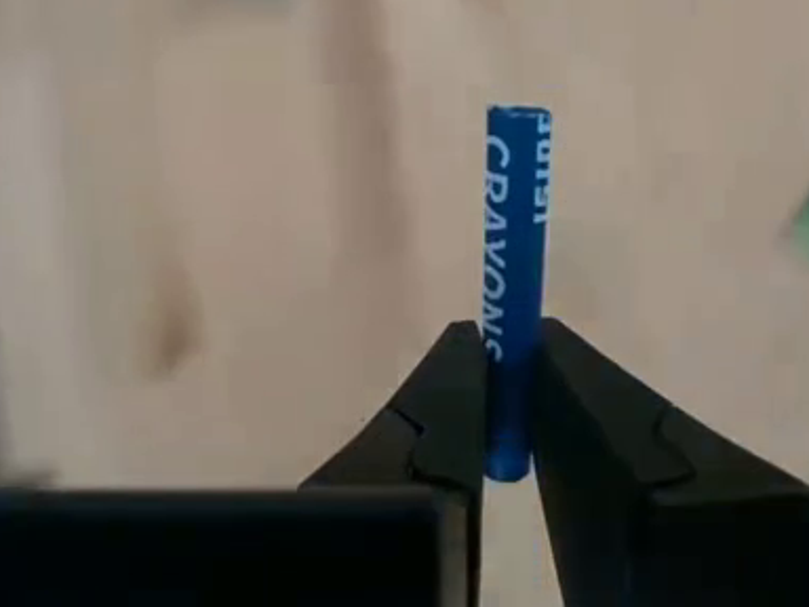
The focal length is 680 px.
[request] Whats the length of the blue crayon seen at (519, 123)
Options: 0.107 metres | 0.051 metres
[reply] 0.051 metres
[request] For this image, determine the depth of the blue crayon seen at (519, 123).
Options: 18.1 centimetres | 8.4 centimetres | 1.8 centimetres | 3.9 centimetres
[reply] 8.4 centimetres
